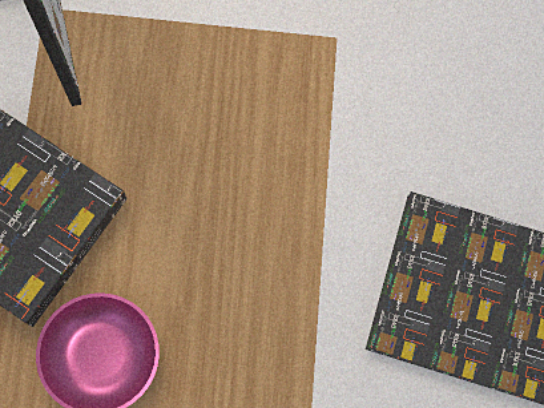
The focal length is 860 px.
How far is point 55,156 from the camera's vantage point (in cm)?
72.6

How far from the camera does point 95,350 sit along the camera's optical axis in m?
0.71

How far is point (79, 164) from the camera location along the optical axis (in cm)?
72.6

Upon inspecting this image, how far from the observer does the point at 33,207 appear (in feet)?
2.34

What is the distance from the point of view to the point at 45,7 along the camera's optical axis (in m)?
0.54

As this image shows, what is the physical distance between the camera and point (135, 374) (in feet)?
2.32

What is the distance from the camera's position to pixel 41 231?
2.328 feet

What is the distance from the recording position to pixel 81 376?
2.317 feet

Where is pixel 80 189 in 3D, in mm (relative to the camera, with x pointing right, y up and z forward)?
(-161, 12, 721)

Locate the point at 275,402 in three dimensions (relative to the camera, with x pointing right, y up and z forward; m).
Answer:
(0.003, -0.166, 0.715)

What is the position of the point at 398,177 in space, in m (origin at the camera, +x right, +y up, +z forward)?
(0.114, 0.024, 0.771)

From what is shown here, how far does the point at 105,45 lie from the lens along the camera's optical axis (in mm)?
785
